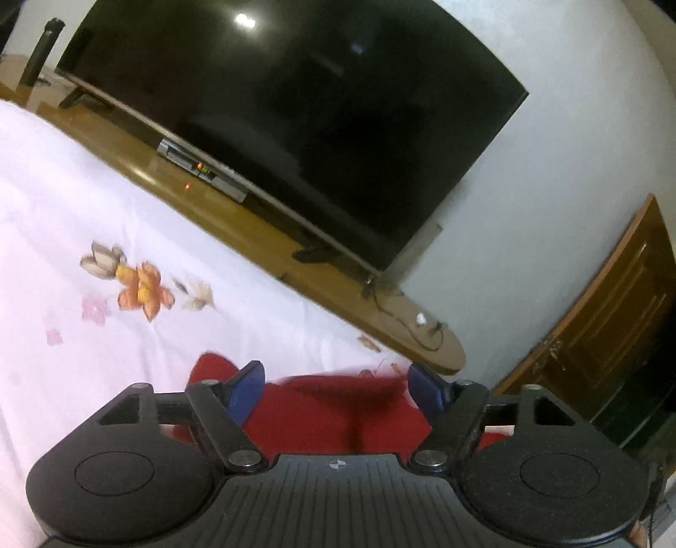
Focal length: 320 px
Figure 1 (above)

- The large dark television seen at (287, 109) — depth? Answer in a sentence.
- It's roughly 25.0 in from the lens.
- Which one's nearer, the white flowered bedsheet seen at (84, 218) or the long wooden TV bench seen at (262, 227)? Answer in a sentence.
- It looks like the white flowered bedsheet is nearer.
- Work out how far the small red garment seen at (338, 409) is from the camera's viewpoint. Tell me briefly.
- Looks like 8.4 in.
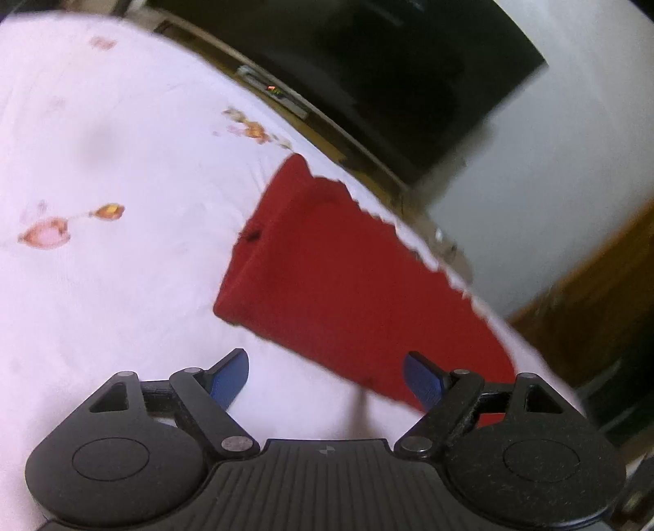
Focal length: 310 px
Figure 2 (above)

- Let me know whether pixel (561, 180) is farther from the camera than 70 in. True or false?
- False
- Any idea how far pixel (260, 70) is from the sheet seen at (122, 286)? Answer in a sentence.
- They're about 35.2 in apart.
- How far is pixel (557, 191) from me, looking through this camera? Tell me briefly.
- Around 41.6 in.
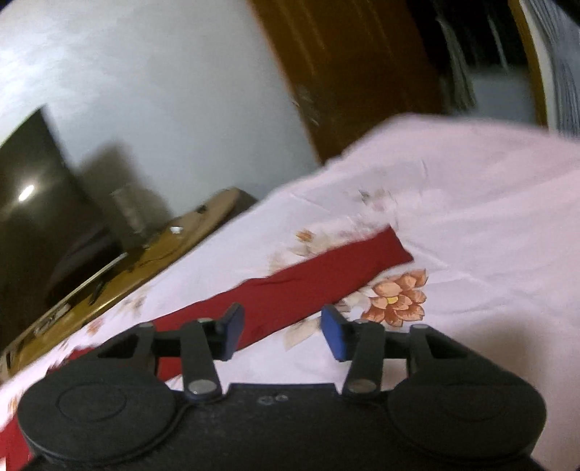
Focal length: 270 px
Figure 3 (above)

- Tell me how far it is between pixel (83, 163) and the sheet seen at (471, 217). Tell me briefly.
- About 52.7 in, straight-line.
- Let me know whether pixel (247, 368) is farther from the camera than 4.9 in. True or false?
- True
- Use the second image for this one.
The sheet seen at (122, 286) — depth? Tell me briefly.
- Roughly 4.7 in from the viewpoint.
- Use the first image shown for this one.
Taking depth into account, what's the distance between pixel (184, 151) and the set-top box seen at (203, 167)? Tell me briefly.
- approx 2.6 in
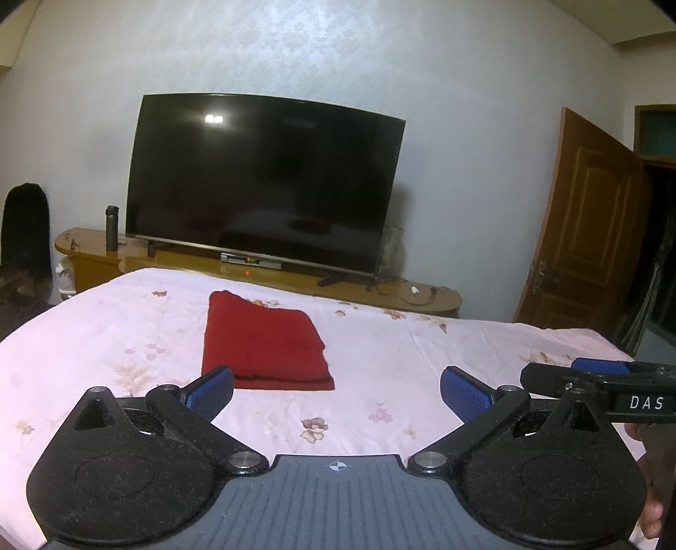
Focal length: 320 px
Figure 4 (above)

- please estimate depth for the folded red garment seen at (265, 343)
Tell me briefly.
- About 22.1 in from the camera.
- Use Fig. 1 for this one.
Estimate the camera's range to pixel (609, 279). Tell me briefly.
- Looks like 41.5 in.
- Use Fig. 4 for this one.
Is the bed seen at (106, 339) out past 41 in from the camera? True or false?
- False
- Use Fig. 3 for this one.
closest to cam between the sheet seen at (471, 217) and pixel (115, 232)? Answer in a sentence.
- The closer one is the sheet seen at (471, 217).
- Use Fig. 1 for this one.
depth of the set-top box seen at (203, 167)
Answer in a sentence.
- It's roughly 26.6 in from the lens.
